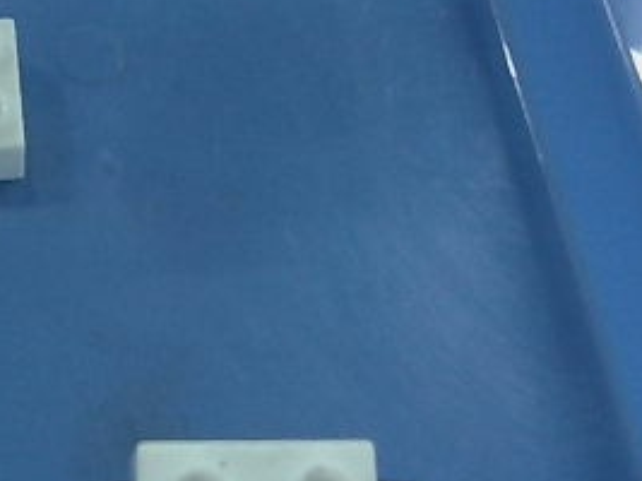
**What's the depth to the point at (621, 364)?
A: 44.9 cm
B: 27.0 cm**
B

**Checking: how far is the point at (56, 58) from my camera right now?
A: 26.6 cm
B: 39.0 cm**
A

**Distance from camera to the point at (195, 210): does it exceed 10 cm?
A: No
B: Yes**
B

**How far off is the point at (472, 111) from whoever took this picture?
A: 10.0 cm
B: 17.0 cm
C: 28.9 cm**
C

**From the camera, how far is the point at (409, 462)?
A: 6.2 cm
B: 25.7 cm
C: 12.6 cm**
B

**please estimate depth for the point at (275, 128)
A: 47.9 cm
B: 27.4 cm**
B

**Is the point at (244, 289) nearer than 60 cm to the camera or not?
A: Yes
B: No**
A

